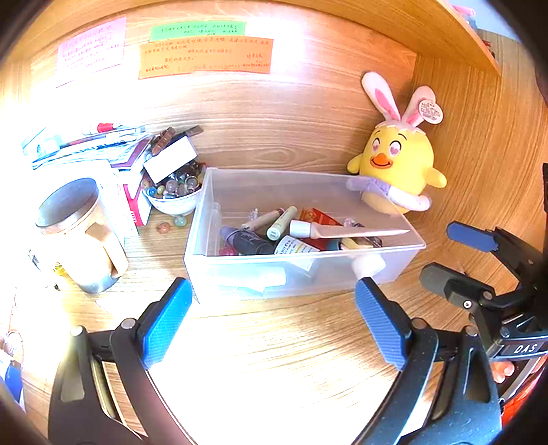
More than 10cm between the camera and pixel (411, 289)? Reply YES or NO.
YES

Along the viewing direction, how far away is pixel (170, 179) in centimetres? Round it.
26cm

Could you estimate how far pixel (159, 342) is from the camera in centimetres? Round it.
7cm

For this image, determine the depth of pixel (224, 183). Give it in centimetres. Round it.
29cm

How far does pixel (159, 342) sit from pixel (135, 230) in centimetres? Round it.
25cm

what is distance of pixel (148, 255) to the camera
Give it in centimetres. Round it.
24cm

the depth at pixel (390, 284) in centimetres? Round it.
25cm

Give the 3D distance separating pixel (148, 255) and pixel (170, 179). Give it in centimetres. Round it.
11cm

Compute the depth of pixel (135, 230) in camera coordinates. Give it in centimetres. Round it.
26cm

